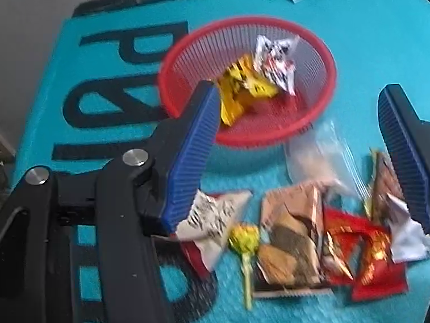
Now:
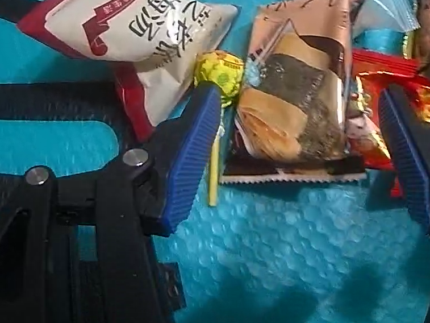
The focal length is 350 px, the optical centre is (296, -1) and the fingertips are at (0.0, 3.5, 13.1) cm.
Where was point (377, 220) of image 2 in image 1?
[349, 311]
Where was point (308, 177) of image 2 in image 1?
[299, 292]
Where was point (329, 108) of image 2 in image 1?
[308, 257]
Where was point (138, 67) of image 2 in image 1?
[196, 241]
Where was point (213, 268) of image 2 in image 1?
out of view
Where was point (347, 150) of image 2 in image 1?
[323, 277]
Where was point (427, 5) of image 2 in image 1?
[381, 175]
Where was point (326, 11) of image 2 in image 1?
[304, 198]
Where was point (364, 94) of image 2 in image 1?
[333, 243]
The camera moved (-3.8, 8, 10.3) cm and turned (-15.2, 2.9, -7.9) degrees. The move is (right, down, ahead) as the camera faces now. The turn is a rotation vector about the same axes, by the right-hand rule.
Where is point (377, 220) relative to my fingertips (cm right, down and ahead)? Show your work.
Same point in image 1: (349, 311)
Lens distortion: too large to triangulate
Depth by eye ≈ 14.4 cm
Right of the camera ≈ 4.0 cm
Down from the camera ≈ 10.9 cm
From the fingertips = (right, down, depth) - fingertips = (4.0, 10.9, 14.4) - (0.0, 3.5, 13.1) = (4.0, 7.4, 1.3) cm
Would closing now pinch that exact spot? no
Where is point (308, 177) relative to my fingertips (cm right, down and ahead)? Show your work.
Same point in image 1: (299, 292)
Lens distortion: too large to triangulate
Depth by eye ≈ 13.0 cm
Right of the camera ≈ 0.5 cm
Down from the camera ≈ 7.3 cm
From the fingertips = (right, down, depth) - fingertips = (0.5, 7.3, 13.0) - (0.0, 3.5, 13.1) = (0.5, 3.8, -0.1) cm
Would closing now pinch that exact spot? no
